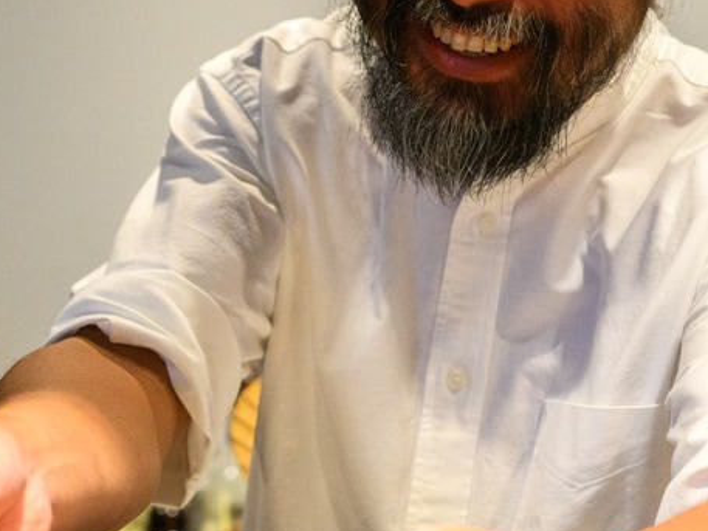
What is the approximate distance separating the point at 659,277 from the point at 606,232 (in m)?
0.08

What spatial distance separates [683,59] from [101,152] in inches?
57.9

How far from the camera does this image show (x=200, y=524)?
325cm

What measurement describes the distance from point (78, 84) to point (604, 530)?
1.63 meters

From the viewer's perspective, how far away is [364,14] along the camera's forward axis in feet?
6.71

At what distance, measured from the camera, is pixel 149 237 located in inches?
84.0

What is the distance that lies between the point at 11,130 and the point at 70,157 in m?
0.13

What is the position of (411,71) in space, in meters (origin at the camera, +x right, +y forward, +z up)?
(0.06, 2.03, 0.22)

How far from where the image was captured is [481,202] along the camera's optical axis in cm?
214

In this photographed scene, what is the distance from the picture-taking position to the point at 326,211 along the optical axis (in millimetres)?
2221

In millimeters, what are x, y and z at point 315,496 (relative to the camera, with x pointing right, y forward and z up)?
(-51, 2266, -298)

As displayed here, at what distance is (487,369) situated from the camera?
216 centimetres

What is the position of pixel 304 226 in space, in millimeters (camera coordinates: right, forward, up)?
(-64, 2228, 49)

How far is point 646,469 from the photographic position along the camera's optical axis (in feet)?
6.91

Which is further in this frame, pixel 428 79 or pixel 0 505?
pixel 428 79

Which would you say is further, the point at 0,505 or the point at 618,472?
the point at 618,472

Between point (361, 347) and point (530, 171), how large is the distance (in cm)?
30

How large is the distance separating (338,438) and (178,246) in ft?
1.07

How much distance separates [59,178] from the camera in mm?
3367

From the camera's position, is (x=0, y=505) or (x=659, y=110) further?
(x=659, y=110)

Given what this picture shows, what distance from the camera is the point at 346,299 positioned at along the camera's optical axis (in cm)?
221
